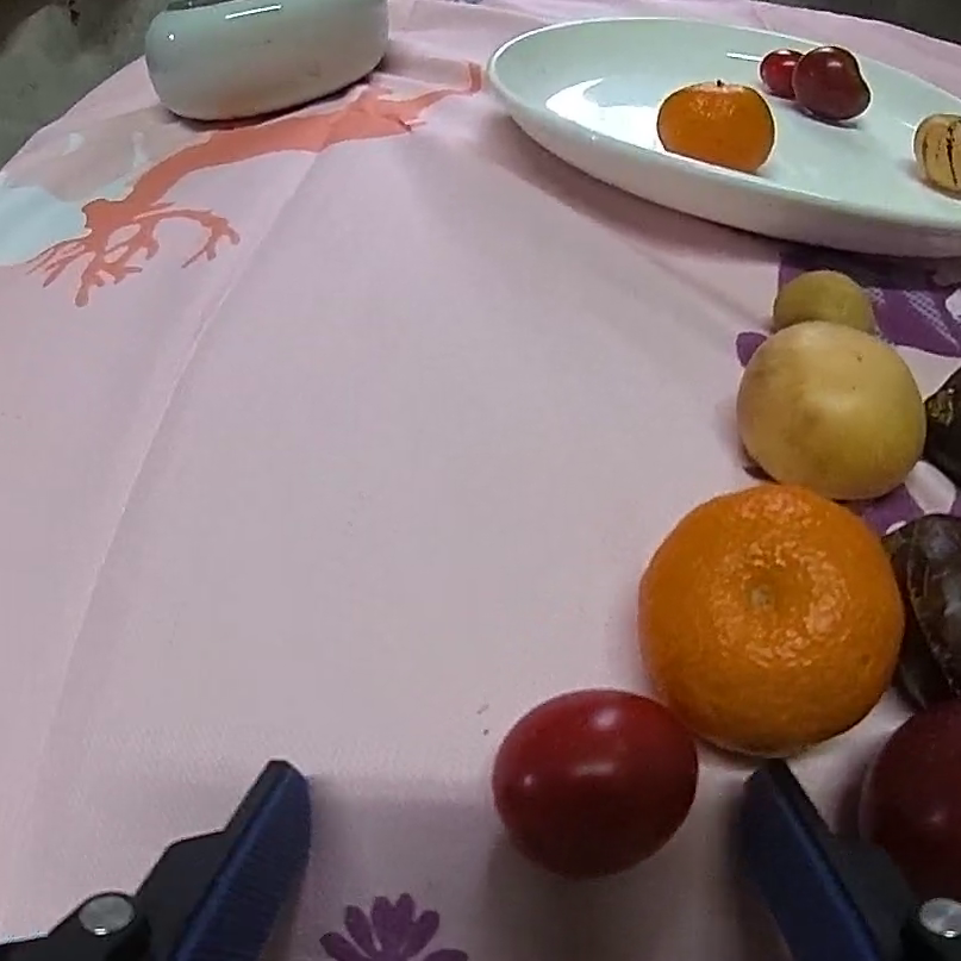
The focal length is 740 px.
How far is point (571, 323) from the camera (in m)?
0.195
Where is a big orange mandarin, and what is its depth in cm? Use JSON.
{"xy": [771, 617], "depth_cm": 10.7}
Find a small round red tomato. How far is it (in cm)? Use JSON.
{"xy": [592, 781], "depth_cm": 10.3}
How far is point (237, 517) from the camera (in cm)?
15.7
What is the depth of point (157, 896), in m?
0.077
